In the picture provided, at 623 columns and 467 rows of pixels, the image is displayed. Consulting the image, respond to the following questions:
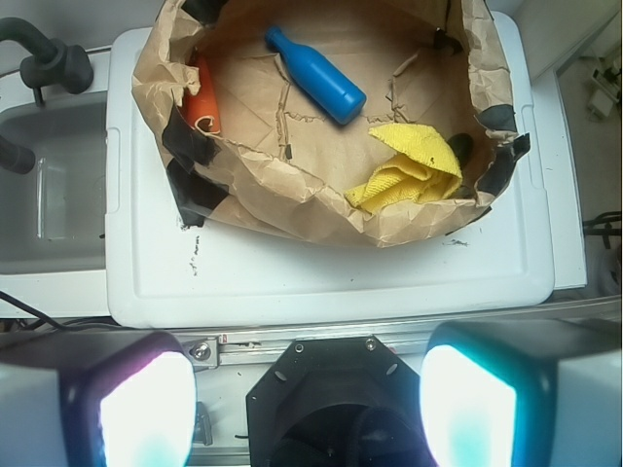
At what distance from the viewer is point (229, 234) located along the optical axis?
12.20 inches

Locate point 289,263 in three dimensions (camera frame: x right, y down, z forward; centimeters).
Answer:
(-0.6, 2.4, 30.7)

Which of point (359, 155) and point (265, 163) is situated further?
point (359, 155)

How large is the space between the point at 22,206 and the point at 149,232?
17.3cm

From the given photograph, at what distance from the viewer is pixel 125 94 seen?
323 millimetres

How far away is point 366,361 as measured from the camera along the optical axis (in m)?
0.257

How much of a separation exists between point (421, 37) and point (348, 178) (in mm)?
165

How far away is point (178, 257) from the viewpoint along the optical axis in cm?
30.9

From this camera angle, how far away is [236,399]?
0.302 meters

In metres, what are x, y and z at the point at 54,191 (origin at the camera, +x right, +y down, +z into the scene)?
(-0.270, -0.053, 0.343)

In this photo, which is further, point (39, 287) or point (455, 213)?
point (39, 287)

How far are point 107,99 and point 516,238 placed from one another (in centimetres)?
44.6

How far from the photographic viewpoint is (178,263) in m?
0.308

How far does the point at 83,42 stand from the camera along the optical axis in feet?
1.104

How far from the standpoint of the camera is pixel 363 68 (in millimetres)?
311

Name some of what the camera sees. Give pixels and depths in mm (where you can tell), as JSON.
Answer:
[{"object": "white bin lid", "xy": [331, 277], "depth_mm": 306}, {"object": "cloth", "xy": [414, 165]}]

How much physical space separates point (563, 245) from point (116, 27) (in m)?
0.528

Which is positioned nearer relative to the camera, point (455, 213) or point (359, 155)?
point (455, 213)
